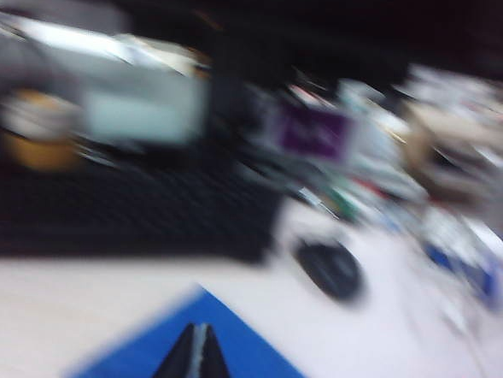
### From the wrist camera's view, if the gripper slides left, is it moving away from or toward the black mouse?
away from

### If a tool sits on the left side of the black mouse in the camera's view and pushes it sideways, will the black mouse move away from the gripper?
yes

